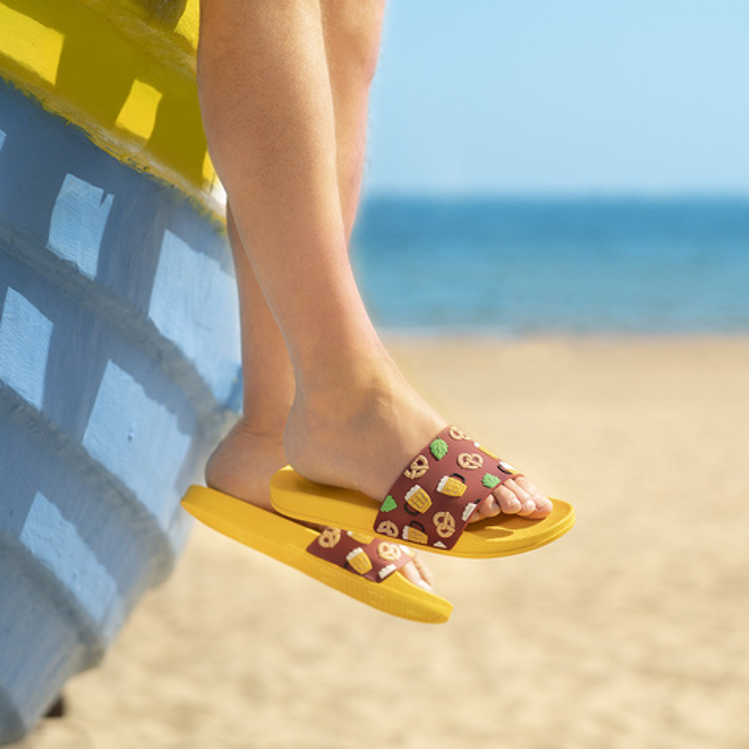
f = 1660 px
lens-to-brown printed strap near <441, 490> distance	1.39 m
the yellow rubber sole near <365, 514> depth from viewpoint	1.40 m
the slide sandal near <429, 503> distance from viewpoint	1.38 m
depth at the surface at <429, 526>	1.38 m
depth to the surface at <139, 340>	1.59 m
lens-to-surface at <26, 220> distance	1.43 m
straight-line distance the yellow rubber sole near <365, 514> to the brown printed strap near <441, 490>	0.07 m
